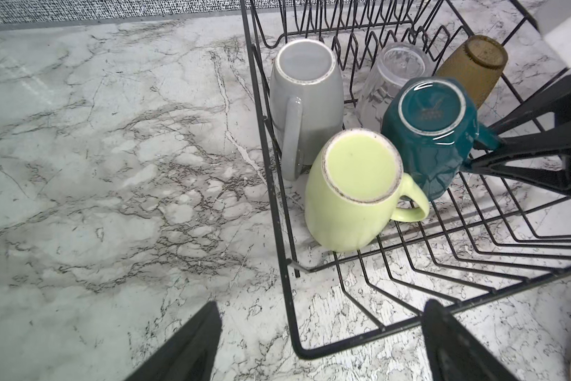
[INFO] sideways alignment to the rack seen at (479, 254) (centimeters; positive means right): +18.2
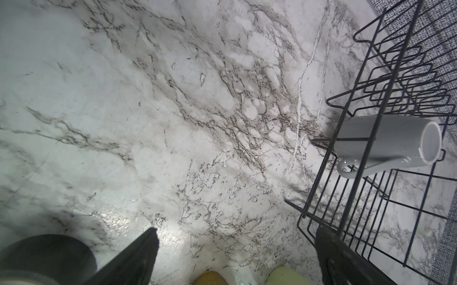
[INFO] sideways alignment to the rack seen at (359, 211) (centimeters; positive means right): +28.2
